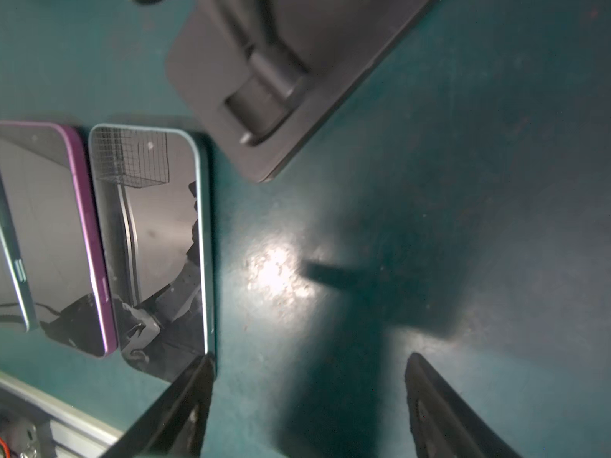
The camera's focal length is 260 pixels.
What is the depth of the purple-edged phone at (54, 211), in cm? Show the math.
Real size ~ 14.9 cm
Edge pixels: (32, 122), (90, 354)
Size in pixels = sqrt((90 - 32)**2 + (354 - 122)**2) = 239 px
Distance from the camera = focal length * real size / size in pixels = 260 * 14.9 / 239 = 16.2 cm
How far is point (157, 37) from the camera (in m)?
0.126
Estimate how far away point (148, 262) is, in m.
0.152
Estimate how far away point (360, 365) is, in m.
0.131
